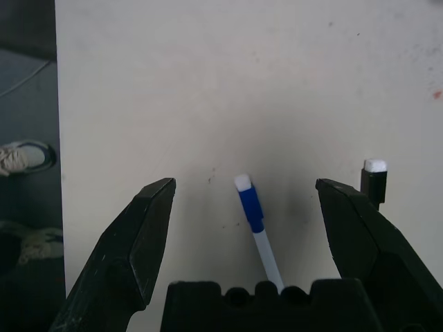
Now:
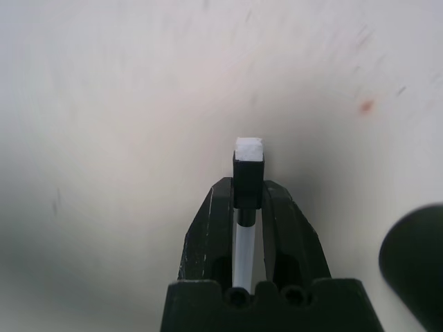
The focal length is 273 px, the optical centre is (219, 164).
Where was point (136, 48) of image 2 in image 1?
[284, 64]
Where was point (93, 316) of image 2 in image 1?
[234, 266]
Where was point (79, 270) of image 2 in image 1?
[228, 230]
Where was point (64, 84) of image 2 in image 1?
[232, 90]
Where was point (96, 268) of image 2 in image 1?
[241, 228]
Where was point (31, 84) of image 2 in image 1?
[208, 91]
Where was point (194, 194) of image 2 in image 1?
[317, 168]
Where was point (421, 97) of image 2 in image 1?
out of view
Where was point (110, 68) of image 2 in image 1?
[265, 78]
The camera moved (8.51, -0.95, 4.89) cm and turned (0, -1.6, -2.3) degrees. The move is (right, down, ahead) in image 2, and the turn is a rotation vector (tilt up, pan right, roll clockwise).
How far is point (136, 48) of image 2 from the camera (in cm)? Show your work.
In image 1: (284, 64)
Lens distortion: small
Without the rotation = (284, 64) rotated by (0, 1.6, 2.3) degrees = (296, 66)
Disparity in x = 296 - 136 = 160 px
Pixels from centre = 296 - 219 = 77 px
Depth = (focal length · move right - pixels from centre · move ahead) / disparity = (273 · 8.51 - 77 · 4.89) / 160 = (2323.23 - 376.53) / 160 = 1946.7 / 160 = 12.2 cm
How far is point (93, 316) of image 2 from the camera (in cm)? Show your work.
In image 1: (234, 266)
Lens distortion: small
Without the rotation = (234, 266) rotated by (0, 1.6, 2.3) degrees = (238, 267)
Disparity in x = 238 - 93 = 145 px
Pixels from centre = 238 - 219 = 19 px
Depth = (focal length · move right - pixels from centre · move ahead) / disparity = (273 · 8.51 - 19 · 4.89) / 145 = (2323.23 - 92.91) / 145 = 2230.32 / 145 = 15.4 cm
